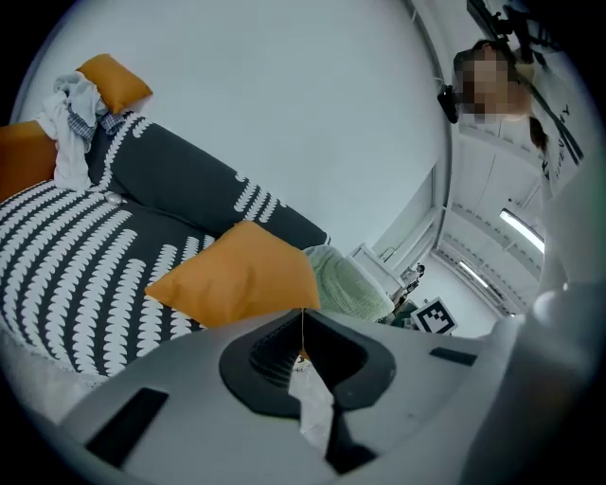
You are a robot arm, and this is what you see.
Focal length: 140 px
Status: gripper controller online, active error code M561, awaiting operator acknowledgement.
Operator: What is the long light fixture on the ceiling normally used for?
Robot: It is normally used to illuminate the room.
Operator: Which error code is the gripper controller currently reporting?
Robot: The gripper controller is reporting error code M561.
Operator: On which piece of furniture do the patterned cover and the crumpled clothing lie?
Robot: On the sofa.
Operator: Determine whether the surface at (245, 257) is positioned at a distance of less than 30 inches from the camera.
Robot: yes
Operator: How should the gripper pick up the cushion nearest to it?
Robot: It should pinch a corner or edge of the soft fabric gently and lift it slowly.
